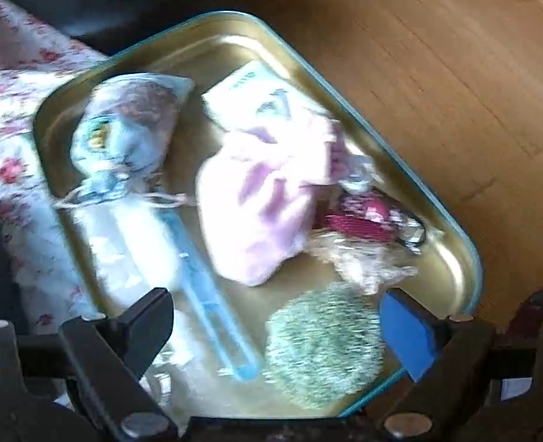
Of the spot at (465,199) and the spot at (53,371), the more distant from the viewpoint is the spot at (465,199).
Comparing the spot at (147,264) and the spot at (300,167), the smaller distance from the camera belongs to the spot at (300,167).
Comparing the spot at (397,100) with the spot at (20,87), the nearer to the camera is the spot at (20,87).
In camera coordinates, the spot at (52,249) has a depth of twenty-seven centimetres.
